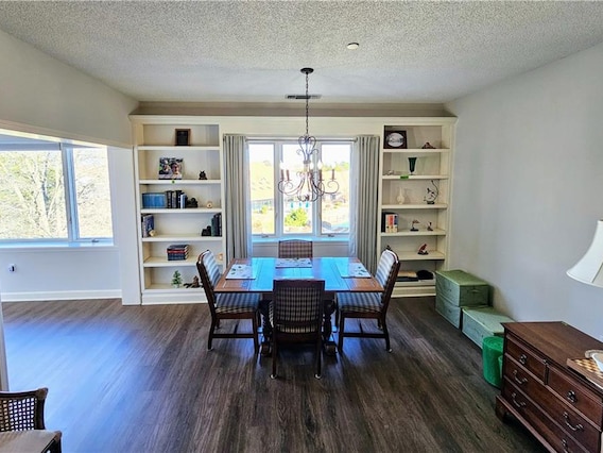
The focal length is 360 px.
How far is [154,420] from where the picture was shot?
8.39 feet

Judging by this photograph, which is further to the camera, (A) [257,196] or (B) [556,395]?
(A) [257,196]

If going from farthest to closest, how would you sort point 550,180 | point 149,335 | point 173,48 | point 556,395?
1. point 149,335
2. point 550,180
3. point 173,48
4. point 556,395

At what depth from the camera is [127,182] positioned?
457 centimetres

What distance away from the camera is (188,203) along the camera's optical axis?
494 centimetres

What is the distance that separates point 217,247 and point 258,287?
203cm

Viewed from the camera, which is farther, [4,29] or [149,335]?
[149,335]

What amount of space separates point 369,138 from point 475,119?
1.28 meters

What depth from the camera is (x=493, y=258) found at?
4.11 meters

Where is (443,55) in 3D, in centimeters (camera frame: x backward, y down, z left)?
(-296, -139, -115)

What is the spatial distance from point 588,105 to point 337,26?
6.83 ft

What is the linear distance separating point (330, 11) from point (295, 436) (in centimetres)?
273

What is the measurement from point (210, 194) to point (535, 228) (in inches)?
153

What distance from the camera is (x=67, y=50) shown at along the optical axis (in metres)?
2.69

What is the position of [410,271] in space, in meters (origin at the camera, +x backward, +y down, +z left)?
(-5.45, 0.68, -1.63)

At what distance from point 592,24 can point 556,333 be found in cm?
203

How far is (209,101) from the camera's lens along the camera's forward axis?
4747 millimetres

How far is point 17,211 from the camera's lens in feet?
16.2

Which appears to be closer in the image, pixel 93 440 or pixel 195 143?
pixel 93 440

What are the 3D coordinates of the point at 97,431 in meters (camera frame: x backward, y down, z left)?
(-2.43, 1.42, 1.42)

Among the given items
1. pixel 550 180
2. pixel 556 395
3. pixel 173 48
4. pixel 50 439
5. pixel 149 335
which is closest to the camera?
pixel 50 439

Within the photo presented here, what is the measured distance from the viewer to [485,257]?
168 inches

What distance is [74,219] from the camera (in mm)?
5058
